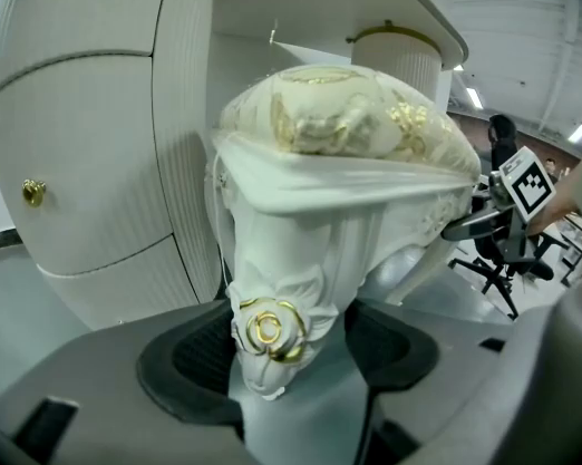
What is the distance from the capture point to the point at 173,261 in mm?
257

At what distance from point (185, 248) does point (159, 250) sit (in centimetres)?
5.1

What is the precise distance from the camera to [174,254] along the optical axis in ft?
0.84

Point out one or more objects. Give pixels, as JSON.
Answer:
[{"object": "gold rose", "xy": [268, 330]}]

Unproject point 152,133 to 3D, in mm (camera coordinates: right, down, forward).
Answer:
(-173, -119, 152)

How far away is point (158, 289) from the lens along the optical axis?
0.794ft

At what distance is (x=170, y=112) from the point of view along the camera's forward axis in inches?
6.36

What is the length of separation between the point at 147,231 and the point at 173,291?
0.14m

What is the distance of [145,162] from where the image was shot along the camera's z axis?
160mm

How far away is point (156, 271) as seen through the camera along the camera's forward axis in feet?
0.76

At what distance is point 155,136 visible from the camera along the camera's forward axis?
0.16 m

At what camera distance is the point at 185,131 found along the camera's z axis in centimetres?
20.2

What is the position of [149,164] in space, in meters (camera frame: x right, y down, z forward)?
(-0.180, -0.082, 0.166)
